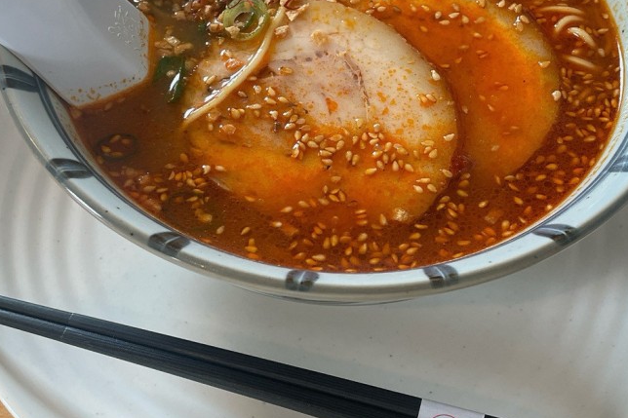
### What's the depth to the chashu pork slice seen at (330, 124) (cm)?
About 39.8 centimeters.

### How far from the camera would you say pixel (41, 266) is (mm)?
375 millimeters, roughly.

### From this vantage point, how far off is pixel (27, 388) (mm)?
Maybe 349 millimeters.

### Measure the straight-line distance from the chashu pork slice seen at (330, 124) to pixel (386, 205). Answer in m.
0.035 meters or so.

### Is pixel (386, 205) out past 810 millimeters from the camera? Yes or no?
No

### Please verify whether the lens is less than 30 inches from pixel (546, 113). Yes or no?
Yes

